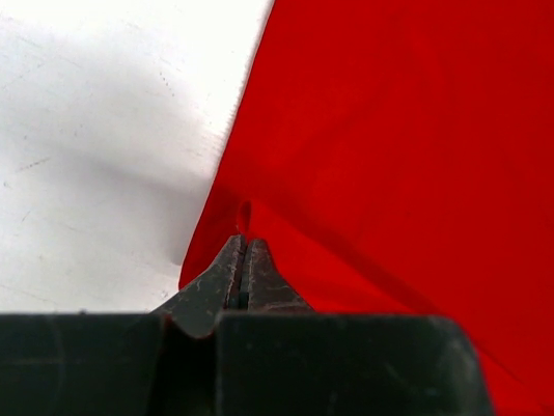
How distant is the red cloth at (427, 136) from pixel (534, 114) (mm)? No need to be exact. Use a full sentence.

As the crow flies, pixel (534, 114) to the red cloth at (427, 136) is 70 mm.

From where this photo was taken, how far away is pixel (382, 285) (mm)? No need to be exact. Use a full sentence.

The depth at pixel (382, 285) is 256 mm.

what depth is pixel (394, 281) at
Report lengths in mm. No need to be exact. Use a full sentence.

Along the camera's viewing axis, pixel (394, 281) is 257 mm out.

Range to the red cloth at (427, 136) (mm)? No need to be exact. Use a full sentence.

The red cloth at (427, 136) appears at a camera distance of 238 mm.

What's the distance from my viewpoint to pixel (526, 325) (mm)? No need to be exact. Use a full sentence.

The camera sees pixel (526, 325) at a depth of 280 mm.

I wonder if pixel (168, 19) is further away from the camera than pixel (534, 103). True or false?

false

